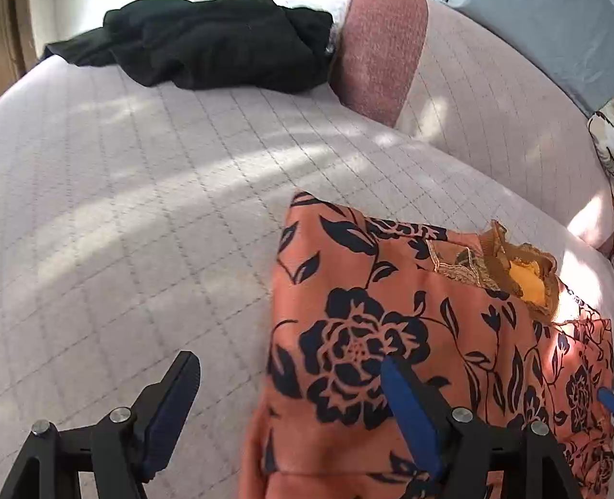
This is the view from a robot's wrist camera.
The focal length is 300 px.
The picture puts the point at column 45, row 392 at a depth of 94 millimetres.
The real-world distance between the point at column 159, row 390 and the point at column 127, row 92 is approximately 304 millimetres.
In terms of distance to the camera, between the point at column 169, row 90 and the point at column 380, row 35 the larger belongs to the point at column 380, row 35.
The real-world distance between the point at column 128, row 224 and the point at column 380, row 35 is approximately 378 millimetres.
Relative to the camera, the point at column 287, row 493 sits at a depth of 92 millimetres.
